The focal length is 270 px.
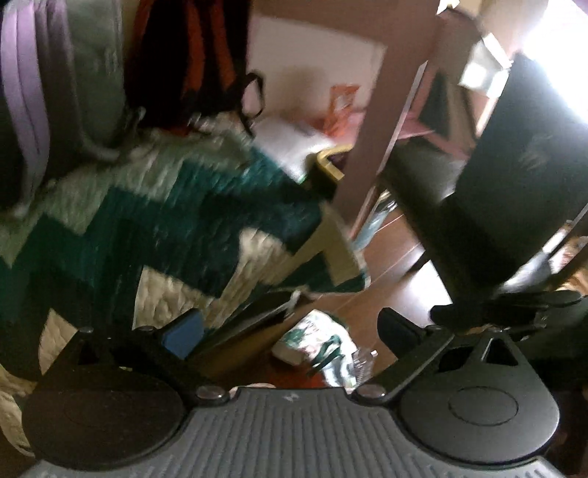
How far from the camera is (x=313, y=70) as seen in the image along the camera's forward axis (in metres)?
0.769

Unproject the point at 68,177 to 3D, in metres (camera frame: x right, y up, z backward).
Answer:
(-0.419, 0.127, -0.382)

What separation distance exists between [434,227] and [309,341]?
37.6 centimetres

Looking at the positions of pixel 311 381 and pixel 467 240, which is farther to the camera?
pixel 311 381

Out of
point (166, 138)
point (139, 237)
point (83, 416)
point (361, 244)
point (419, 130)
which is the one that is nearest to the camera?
point (83, 416)

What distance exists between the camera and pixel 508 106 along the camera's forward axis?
261mm

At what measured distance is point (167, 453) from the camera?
0.125 ft

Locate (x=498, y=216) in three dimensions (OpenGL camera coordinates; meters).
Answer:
(0.316, 0.043, -0.332)

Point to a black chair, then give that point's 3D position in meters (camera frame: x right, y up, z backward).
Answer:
(515, 177), at (0.318, 0.097, -0.287)

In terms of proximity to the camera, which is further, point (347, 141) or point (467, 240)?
point (347, 141)

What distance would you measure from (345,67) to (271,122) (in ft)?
1.254

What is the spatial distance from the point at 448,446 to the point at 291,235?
1.225 feet

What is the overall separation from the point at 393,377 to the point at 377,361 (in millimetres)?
688

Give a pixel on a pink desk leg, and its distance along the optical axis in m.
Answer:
[386, 121], 0.387 m

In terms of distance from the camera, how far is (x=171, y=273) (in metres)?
0.318

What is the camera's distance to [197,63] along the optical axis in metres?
0.456

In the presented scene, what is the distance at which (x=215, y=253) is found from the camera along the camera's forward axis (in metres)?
0.351

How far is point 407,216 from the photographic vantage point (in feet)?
1.377

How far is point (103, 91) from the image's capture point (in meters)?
0.333
